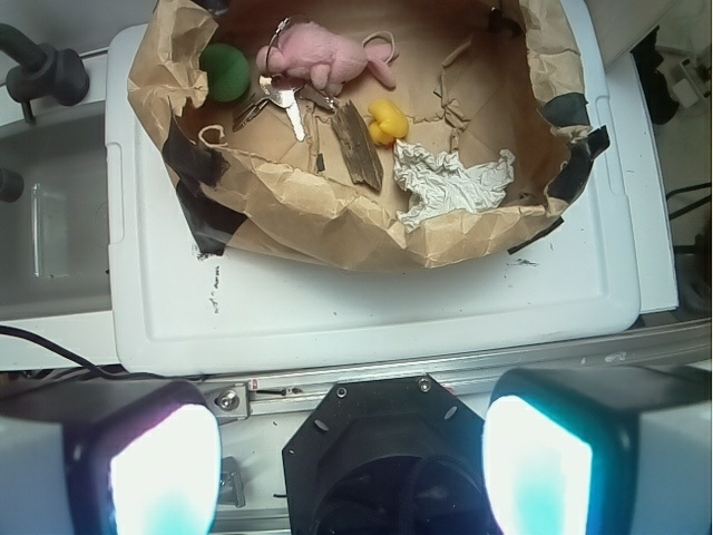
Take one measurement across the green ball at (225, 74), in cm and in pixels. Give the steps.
Real size ≈ 4.2 cm
Opposite edges: (220, 44), (231, 102)
Apparent size = sqrt((231 - 220)^2 + (102 - 44)^2) = 59 px
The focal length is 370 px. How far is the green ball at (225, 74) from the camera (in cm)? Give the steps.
Depth = focal length * real size / apparent size = 370 * 4.2 / 59 = 26.3 cm
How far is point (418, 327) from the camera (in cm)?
28.0
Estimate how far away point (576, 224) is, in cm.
28.1
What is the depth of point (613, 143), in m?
0.282
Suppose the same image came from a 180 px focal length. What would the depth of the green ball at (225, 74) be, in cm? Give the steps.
Depth = focal length * real size / apparent size = 180 * 4.2 / 59 = 12.8 cm
